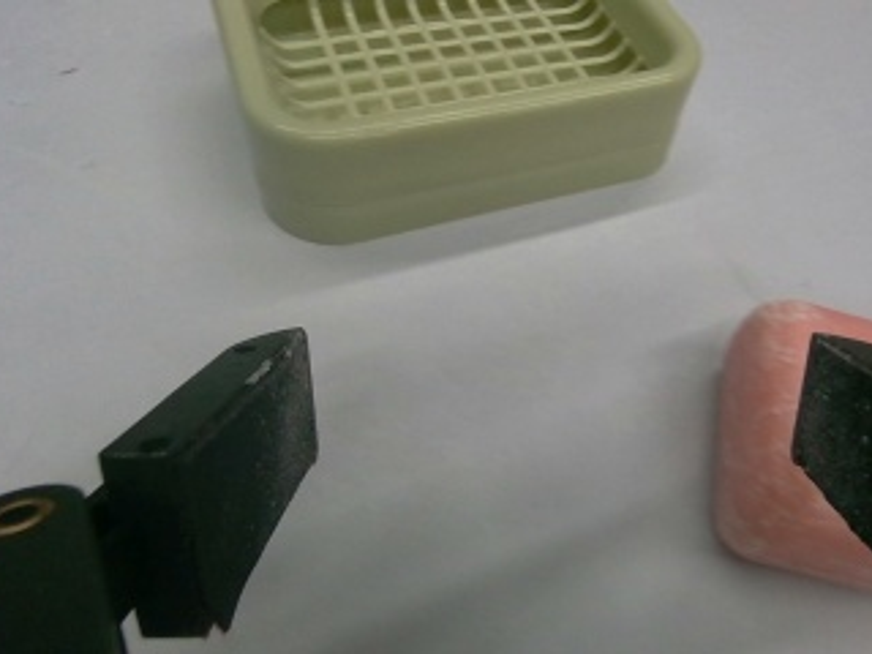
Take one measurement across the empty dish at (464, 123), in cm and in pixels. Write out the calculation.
True size ~ 11.1 cm
Opposite edges: (249, 122), (677, 122)
Apparent size = 677 - 249 = 428 px
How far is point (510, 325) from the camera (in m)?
0.147
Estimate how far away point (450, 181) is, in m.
0.150
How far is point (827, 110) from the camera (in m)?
0.207
